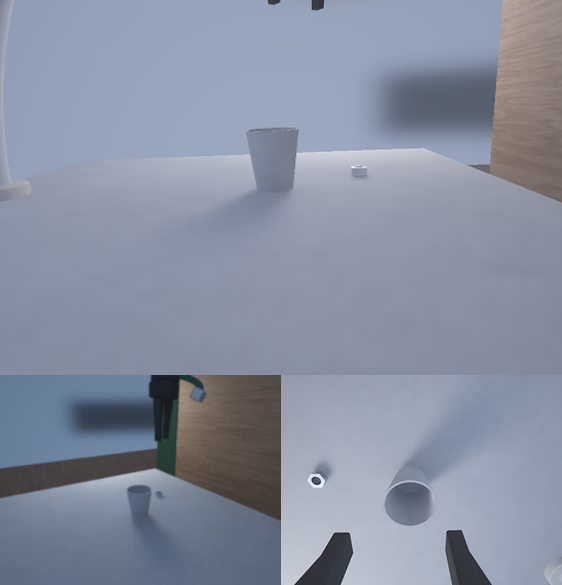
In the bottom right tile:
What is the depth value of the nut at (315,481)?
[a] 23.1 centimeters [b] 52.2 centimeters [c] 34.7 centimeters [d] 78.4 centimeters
[c]
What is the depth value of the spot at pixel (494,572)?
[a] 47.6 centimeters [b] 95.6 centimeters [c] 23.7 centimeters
[a]
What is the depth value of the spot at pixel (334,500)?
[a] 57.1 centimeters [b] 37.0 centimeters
[b]
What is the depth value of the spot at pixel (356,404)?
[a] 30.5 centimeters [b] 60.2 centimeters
[a]
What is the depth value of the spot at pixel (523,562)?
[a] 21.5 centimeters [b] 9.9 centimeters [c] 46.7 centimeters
[c]
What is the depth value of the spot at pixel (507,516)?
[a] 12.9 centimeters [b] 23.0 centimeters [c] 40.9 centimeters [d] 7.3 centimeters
[c]
